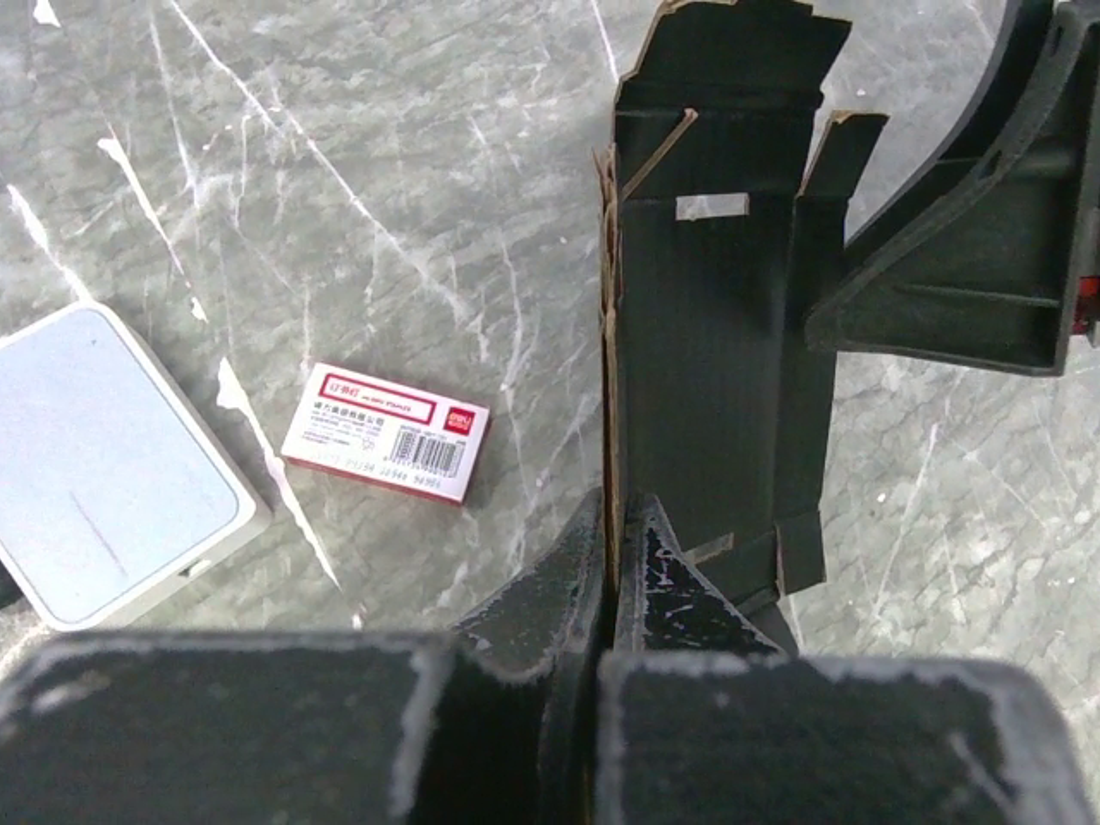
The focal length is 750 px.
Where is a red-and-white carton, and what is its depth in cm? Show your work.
Location: (385, 437)
Endpoints: (297, 410), (477, 459)
Span in pixels = sqrt((477 - 297)^2 + (459 - 410)^2) = 187 px
Physical span: about 6.9 cm
Distance from the camera = focal length * physical span / span in pixels = 750 * 6.9 / 187 = 27.7 cm
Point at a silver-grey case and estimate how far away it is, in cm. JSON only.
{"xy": [79, 458], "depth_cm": 25.1}
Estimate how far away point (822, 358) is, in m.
0.250
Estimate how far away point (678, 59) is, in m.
0.186
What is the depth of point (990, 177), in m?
0.196
